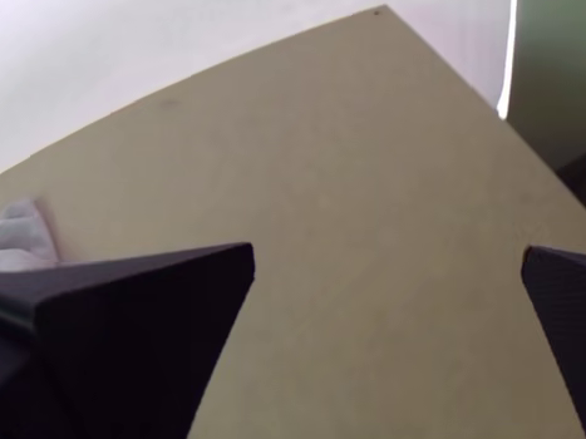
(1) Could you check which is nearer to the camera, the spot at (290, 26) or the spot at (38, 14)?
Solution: The spot at (38, 14).
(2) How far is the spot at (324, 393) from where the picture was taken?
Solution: 268 mm or so.
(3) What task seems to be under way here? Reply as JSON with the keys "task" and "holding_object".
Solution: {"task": "unclear, the gripper is open above a mostly bare surface", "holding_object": false}
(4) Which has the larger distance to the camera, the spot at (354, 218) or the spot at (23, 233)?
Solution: The spot at (23, 233), by depth.
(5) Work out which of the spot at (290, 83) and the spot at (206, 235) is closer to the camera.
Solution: The spot at (206, 235).
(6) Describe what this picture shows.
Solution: Two dark gripper fingers are spread apart over a mostly empty tan surface, with a bit of pale, cloth-like material at the left edge and a whitish background beyond.
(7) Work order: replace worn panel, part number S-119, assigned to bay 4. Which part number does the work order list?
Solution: The work order lists part number S-119.
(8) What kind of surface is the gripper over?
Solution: A plain tan board or tabletop
